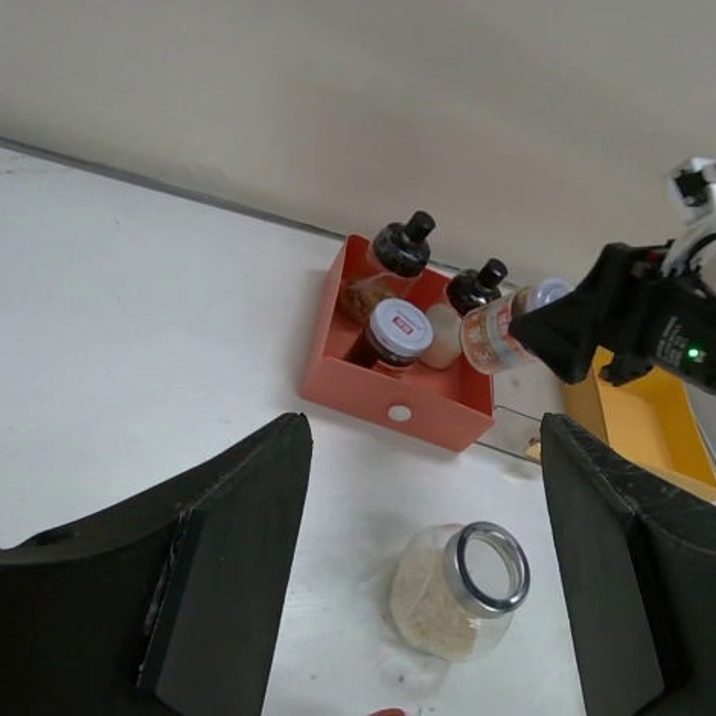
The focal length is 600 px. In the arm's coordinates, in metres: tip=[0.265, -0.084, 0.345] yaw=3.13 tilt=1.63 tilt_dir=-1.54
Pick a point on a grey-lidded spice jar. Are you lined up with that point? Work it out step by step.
Grey-lidded spice jar: at (462, 582)
Spot straight below the gripper: (160, 712)
Gap right in the image ≈ 0.160 m
Gap up in the image ≈ 0.080 m
Image right, in the arm's axes = (cos(yaw), sin(yaw)) = (cos(3.13), sin(3.13)) = (-1.000, 0.012)
Image up, in the arm's axes = (-sin(yaw), cos(yaw)) = (-0.012, -1.000)
Move = gap right × image right + gap up × image up = 0.160 × (-1.000, 0.012) + 0.080 × (-0.012, -1.000) = (-0.161, -0.078) m
Target = tip + move = (0.265, -0.084) + (-0.161, -0.078) = (0.104, -0.162) m
Distance to move = √((-0.161)² + (-0.078)²) = 0.179 m
Lined up (within 0.02 m)? 0.179 ≥ 0.02, so no
